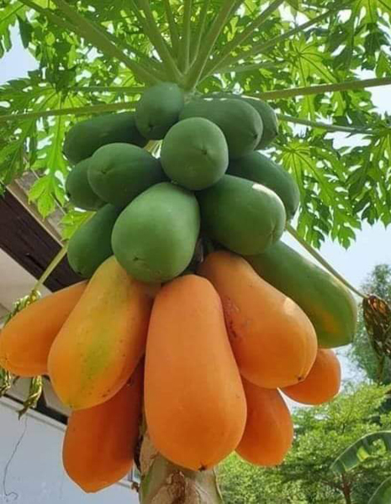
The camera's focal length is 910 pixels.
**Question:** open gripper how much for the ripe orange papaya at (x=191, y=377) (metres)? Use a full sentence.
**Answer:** The ripe orange papaya at (x=191, y=377) is approximately 0.12 m in width.

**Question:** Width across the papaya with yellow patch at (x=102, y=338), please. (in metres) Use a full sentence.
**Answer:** The papaya with yellow patch at (x=102, y=338) has a width of 0.11 m.

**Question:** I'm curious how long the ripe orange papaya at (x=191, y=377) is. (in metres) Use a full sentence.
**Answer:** The physical length of the ripe orange papaya at (x=191, y=377) comes to roughly 0.25 m.

